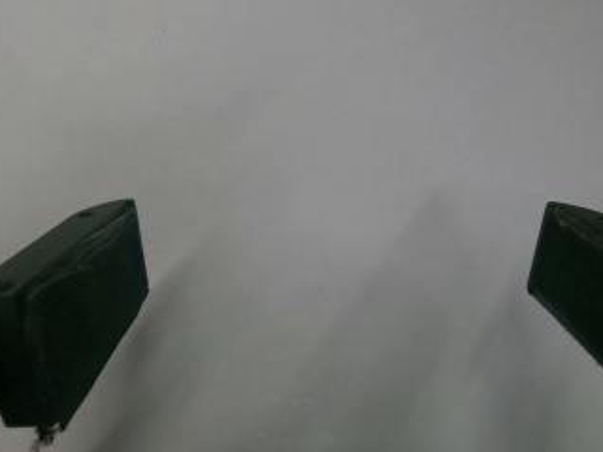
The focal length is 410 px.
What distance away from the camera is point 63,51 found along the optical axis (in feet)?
0.474

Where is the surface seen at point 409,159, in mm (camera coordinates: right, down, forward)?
(37, -23, 138)

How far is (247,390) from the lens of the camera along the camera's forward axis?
10.3cm

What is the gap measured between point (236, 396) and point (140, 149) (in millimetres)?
80

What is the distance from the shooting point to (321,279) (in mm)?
116

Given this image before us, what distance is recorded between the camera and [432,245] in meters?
0.124

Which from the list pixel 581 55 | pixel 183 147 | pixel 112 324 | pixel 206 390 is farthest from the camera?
pixel 581 55

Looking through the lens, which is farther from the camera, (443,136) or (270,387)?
(443,136)

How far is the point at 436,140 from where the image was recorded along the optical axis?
0.142m

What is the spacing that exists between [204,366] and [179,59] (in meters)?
0.107

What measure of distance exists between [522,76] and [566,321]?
0.385ft

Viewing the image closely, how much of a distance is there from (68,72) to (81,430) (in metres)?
0.113

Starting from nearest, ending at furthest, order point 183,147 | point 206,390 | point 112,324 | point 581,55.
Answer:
1. point 112,324
2. point 206,390
3. point 183,147
4. point 581,55

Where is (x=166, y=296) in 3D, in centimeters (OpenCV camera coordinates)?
(-3.6, 1.9, 11.1)

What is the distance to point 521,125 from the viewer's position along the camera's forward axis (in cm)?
14.9

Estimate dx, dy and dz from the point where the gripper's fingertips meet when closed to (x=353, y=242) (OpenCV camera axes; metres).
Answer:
(0.003, 0.003, 0.011)

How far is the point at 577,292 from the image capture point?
0.078 m

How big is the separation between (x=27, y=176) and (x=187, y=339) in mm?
70

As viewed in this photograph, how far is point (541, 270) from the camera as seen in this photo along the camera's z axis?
0.287 feet

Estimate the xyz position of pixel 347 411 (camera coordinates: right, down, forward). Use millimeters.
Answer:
(12, 47, 102)

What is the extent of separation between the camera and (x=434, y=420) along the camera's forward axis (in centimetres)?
10.2

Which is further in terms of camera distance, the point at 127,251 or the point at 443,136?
the point at 443,136

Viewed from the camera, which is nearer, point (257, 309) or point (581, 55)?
point (257, 309)

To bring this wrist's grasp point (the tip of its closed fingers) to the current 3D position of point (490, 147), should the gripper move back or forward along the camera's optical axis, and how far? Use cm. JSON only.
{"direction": "forward", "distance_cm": 3.2}

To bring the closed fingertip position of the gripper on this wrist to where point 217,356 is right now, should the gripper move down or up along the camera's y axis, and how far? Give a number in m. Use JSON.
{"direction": "down", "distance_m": 0.032}

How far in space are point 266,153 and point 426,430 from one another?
0.092 metres

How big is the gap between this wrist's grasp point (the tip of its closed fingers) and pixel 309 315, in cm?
2.5
